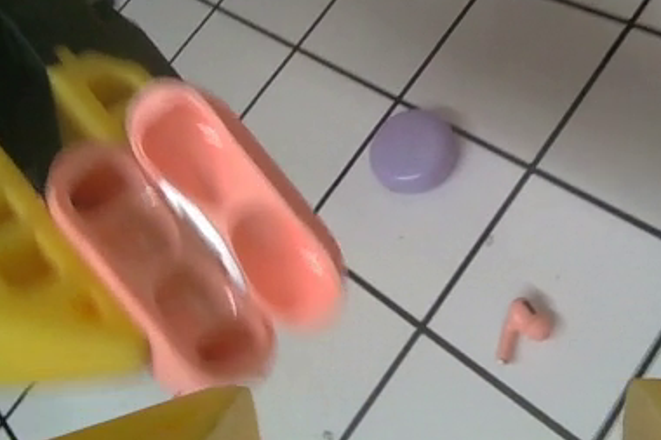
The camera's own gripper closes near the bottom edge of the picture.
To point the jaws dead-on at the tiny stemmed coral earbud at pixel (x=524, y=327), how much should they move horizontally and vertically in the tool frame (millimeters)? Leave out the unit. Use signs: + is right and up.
+44, -136
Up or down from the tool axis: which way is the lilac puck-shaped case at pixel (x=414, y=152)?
down
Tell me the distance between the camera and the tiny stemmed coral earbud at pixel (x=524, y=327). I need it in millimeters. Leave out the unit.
317
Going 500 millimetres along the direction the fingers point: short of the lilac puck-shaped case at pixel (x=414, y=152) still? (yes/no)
No
